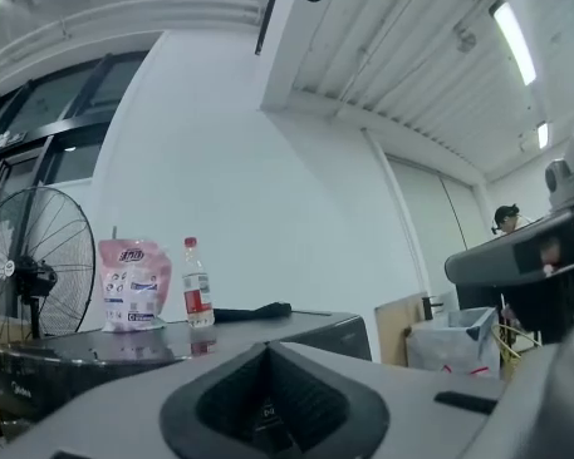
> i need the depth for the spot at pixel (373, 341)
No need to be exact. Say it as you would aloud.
One hundred five centimetres.
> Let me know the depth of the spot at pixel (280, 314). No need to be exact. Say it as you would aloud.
Forty-one centimetres.
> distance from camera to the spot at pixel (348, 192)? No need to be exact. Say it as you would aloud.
One hundred forty centimetres.
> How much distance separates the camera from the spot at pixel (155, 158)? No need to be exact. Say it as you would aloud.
Ninety-seven centimetres.
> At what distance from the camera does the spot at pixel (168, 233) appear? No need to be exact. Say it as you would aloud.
Eighty-six centimetres.
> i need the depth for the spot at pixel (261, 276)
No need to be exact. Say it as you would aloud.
Ninety-six centimetres.
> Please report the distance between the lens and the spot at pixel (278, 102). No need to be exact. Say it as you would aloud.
One hundred forty centimetres.
